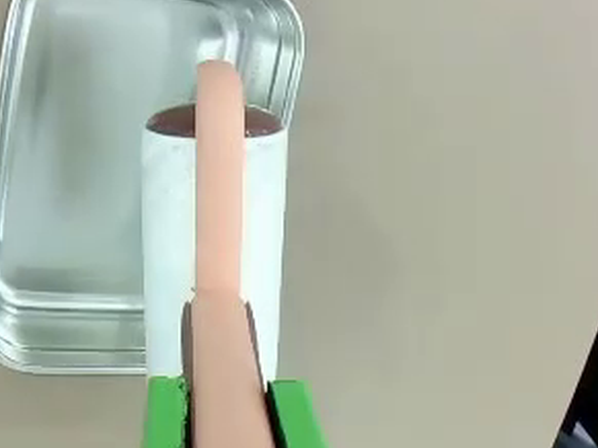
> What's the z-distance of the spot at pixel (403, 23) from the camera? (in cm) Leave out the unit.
40.4
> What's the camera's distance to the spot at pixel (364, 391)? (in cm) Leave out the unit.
47.9
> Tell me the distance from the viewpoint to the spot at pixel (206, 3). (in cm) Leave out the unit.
35.0
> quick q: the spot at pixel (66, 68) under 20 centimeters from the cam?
no
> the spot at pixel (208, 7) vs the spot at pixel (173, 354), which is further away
spot at pixel (208, 7)
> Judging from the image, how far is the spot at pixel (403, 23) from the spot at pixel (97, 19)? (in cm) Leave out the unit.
16.9
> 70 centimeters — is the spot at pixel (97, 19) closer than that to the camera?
yes
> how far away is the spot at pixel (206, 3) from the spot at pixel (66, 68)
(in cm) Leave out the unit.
7.5
